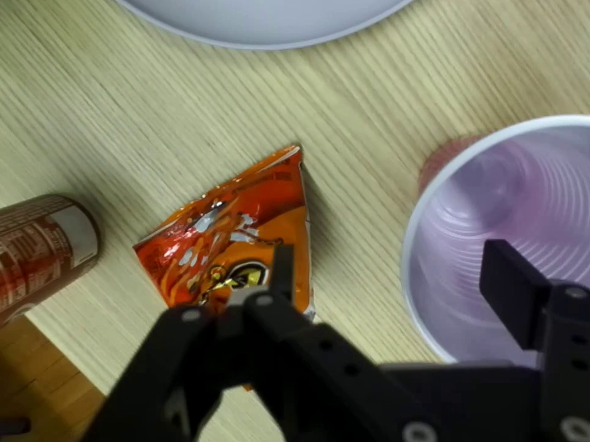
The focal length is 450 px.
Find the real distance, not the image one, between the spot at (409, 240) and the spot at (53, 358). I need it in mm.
Straight line: 1367 mm.
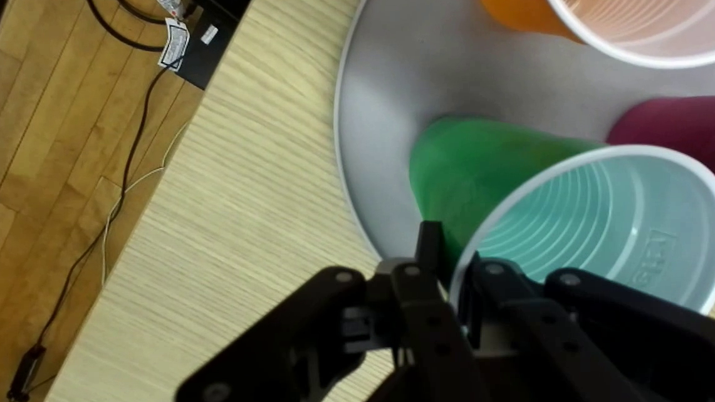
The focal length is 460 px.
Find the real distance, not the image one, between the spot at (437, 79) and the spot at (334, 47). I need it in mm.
Straight line: 57 mm.
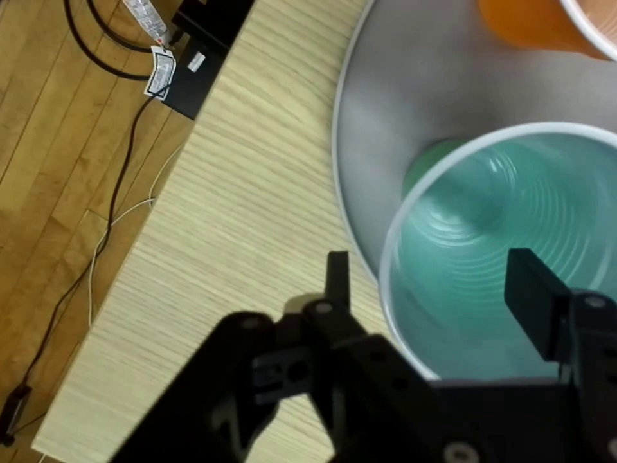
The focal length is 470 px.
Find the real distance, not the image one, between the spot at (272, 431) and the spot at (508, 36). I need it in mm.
Straight line: 264 mm.
